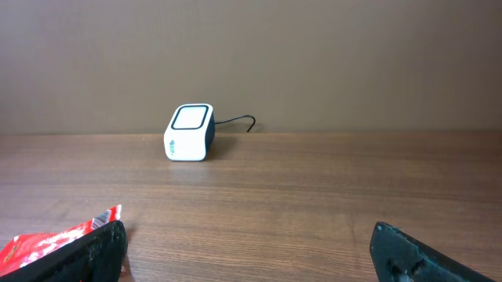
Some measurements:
Question: How far sideways must you move the gripper to be aligned with the red bag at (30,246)? (in millimetres) Roughly is fine. Return JSON. Use signs: + is left.
Answer: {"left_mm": 264}

Question: How much farther forward along the gripper's axis is the red bag than the fingertips? (in millimetres) Roughly is fine. Return JSON.
Answer: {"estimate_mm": 149}

Question: To aim straight at the red bag, how far up or down in the end effector's frame should the gripper travel? (in millimetres) Roughly is fine. Return JSON. Count up as positive.
Answer: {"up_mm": -171}

